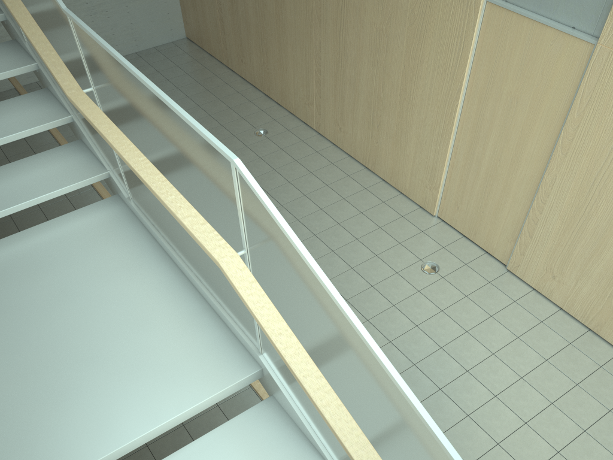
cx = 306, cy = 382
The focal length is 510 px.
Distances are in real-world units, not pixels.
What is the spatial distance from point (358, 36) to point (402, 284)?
2634mm

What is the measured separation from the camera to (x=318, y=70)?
605 cm

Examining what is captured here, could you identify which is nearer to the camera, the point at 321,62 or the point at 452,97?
the point at 452,97

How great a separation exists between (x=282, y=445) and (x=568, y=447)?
8.77 ft

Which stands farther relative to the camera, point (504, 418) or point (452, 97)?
point (452, 97)

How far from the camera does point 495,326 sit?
471 cm

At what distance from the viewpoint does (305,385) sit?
5.51 feet

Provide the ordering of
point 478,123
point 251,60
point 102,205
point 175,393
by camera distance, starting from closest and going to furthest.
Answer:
1. point 175,393
2. point 102,205
3. point 478,123
4. point 251,60

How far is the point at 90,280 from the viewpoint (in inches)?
113

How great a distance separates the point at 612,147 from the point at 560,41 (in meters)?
0.85

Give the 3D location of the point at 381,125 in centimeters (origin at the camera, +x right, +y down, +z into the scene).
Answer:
(82, -284, 562)

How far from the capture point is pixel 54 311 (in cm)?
274

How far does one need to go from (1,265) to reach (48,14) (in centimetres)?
135

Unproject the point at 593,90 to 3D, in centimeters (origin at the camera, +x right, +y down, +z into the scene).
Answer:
(205, -209, 364)

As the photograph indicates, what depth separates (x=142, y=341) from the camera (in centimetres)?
261

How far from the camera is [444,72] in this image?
460 centimetres

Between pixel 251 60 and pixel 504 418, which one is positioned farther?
pixel 251 60

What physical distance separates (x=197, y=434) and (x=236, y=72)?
620cm

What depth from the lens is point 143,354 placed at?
2565mm

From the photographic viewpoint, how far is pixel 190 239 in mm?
2527

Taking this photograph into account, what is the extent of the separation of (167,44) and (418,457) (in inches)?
363

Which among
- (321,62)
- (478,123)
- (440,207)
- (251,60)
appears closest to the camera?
(478,123)

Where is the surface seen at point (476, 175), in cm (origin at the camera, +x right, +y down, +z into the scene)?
(164, -200, 490)
